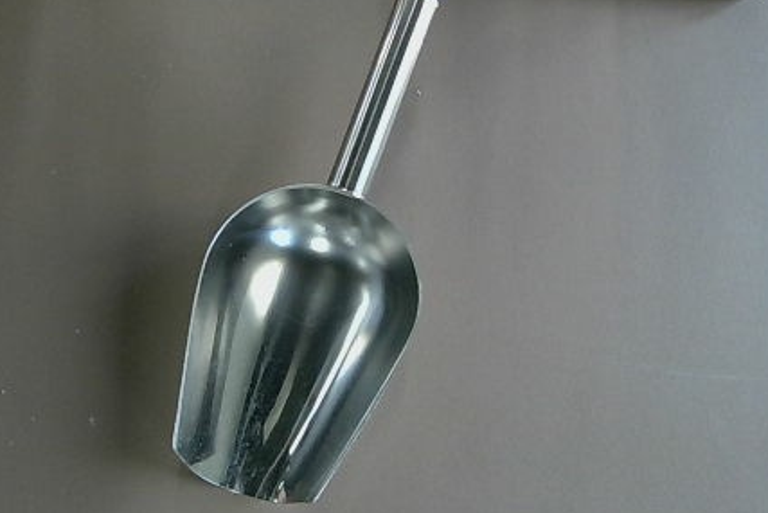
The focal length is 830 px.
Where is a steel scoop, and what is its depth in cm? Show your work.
Position in the image: (295, 342)
Edges: (229, 217), (412, 263)
Size in the image = √((412 − 229)² + (263 − 217)²) = 189 px
Actual size ≈ 8.2 cm
Distance = focal length × actual size ÷ size in the image = 830 × 8.2 ÷ 189 = 36.0 cm
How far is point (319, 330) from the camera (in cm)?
37.8
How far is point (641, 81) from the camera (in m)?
0.42
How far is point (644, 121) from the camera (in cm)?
41.9
